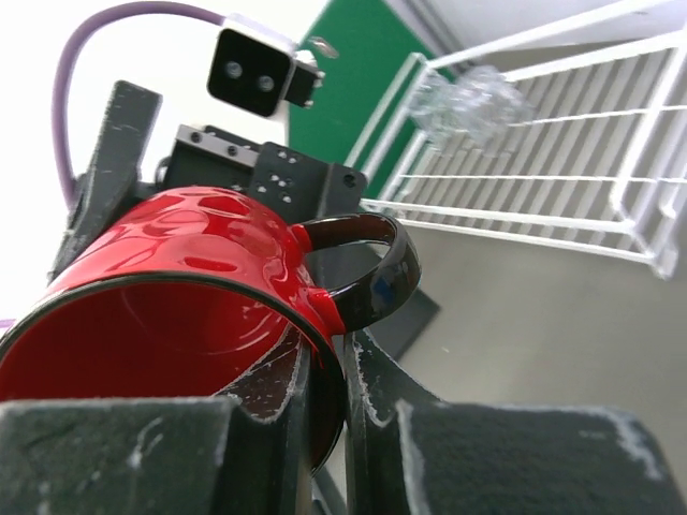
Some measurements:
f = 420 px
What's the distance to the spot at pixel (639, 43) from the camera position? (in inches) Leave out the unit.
19.3
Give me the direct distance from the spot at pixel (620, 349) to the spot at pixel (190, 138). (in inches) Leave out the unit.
15.7
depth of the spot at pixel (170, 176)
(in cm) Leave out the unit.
22.7
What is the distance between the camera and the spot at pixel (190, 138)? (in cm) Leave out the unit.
22.4
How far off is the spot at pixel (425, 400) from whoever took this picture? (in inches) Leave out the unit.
2.9
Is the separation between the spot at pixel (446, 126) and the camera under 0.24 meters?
no
